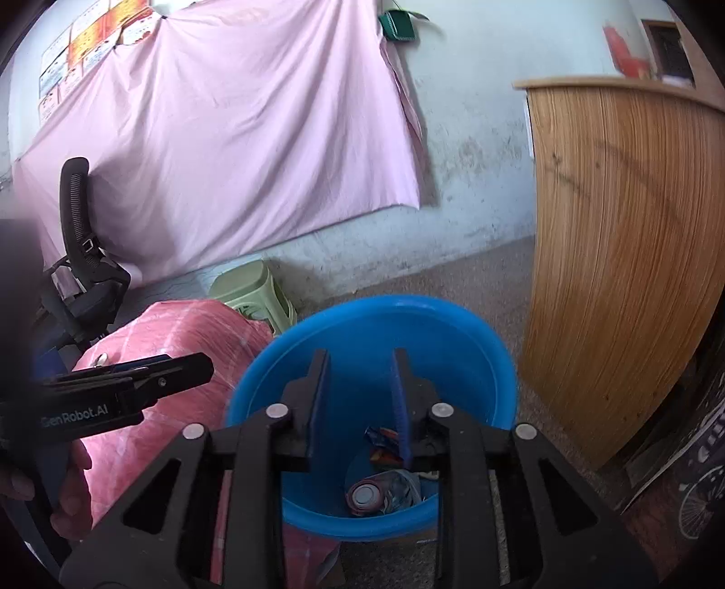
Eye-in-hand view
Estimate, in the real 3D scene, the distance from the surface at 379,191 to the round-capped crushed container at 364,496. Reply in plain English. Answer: Looks like 97.0 cm.
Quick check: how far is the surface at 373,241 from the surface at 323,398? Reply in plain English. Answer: It comes to 107.4 cm.
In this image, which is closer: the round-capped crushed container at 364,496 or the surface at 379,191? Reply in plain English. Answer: Going with the round-capped crushed container at 364,496.
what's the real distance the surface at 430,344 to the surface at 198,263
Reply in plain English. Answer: Roughly 101.7 cm in a straight line.
